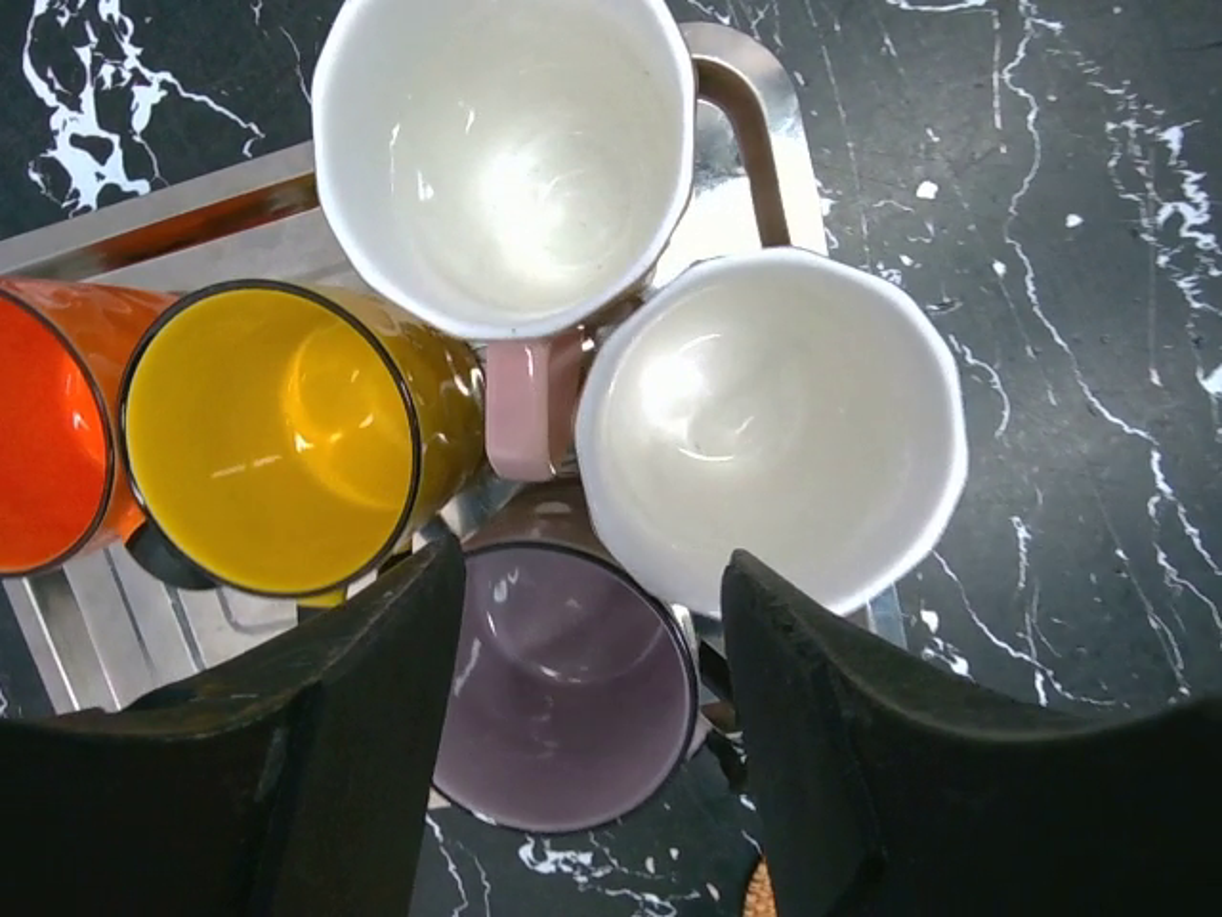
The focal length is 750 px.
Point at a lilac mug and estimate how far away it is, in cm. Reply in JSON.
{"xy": [566, 709], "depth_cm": 26.7}
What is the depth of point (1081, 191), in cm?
24.4
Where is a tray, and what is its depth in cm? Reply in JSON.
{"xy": [153, 199], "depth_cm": 27.0}
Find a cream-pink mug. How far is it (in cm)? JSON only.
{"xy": [501, 153], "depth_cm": 22.7}
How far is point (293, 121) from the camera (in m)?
0.268
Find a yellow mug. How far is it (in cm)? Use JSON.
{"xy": [268, 440], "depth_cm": 26.0}
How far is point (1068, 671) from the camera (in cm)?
27.6
